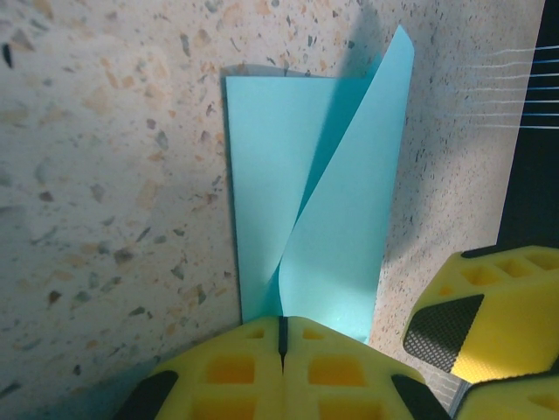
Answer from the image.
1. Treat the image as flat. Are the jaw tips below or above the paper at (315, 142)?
below
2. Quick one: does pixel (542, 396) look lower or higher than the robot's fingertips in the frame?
lower
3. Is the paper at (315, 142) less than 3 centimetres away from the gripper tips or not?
no
